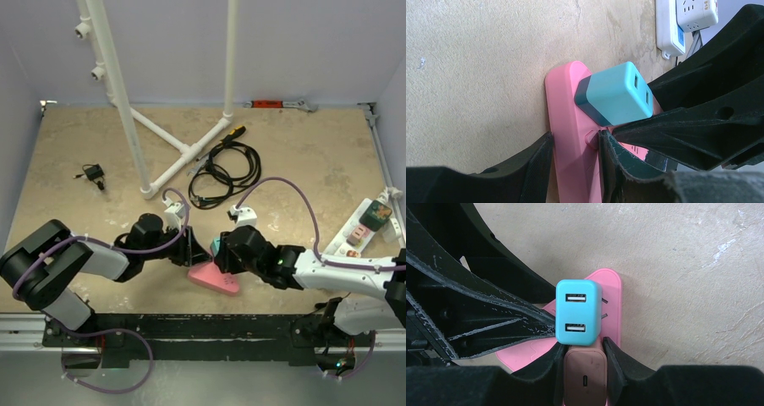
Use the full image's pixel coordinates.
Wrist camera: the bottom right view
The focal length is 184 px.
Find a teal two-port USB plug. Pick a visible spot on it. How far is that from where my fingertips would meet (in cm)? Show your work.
Where the fingertips would meet: at (586, 339), depth ≈ 14.8 cm
Teal two-port USB plug: at (578, 312), depth ≈ 11.0 cm
Forward = object depth - fingertip depth = 11.0 - 14.8 = -3.8 cm
Right of the fingertips ≈ -0.4 cm
Down from the fingertips ≈ -2.3 cm
Total distance = √(forward² + right² + down²) = √((-3.8)² + (-0.4)² + (-2.3)²) = 4.5 cm
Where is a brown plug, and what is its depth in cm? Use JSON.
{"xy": [585, 378], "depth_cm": 11.4}
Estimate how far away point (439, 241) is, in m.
0.122
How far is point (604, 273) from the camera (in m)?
0.151
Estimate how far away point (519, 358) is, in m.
0.168
